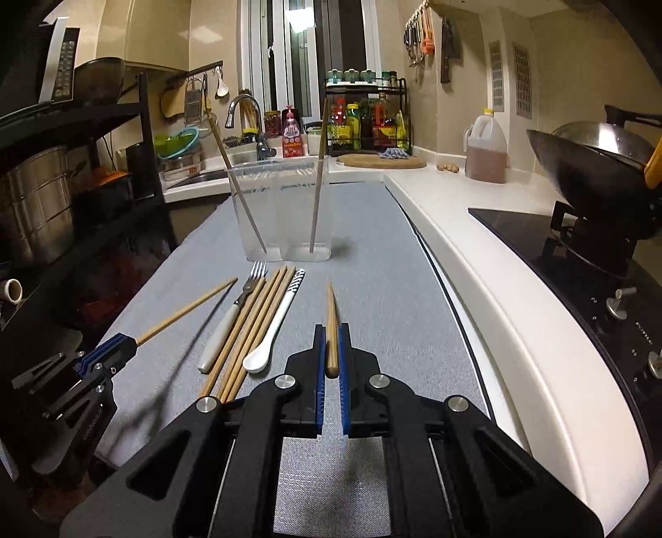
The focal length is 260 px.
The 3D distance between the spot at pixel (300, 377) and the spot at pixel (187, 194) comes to 0.943 meters.
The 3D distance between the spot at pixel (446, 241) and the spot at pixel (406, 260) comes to 0.077 meters.
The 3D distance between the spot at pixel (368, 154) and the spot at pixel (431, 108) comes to 0.356 meters.
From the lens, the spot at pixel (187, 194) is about 0.803 meters away.
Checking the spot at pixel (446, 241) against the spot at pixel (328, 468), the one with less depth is the spot at pixel (328, 468).
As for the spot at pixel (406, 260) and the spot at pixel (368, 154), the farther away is the spot at pixel (368, 154).
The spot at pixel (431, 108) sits 0.775 meters from the camera.
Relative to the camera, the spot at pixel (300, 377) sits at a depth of 0.086 meters.
